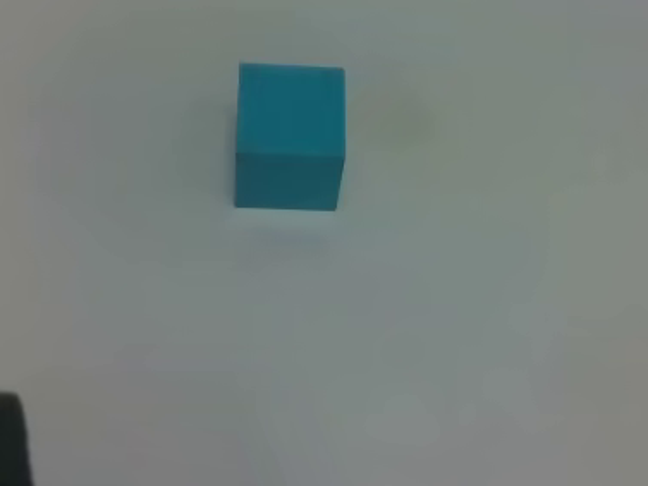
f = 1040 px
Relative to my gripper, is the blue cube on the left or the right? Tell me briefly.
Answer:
The blue cube? left.
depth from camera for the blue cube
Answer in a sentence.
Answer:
That's 36.3 cm.
